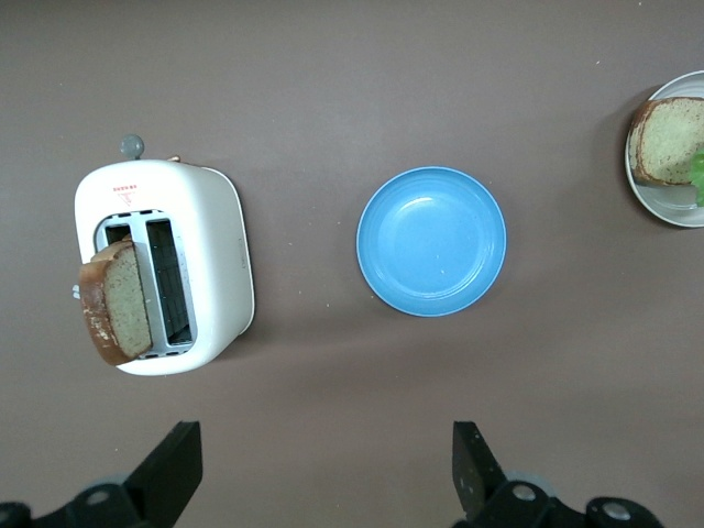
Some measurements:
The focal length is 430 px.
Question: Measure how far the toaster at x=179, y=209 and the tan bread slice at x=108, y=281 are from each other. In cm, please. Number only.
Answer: 9.6

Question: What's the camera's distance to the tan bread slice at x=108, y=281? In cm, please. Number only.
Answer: 37.0

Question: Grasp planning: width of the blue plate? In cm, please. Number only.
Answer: 19.8

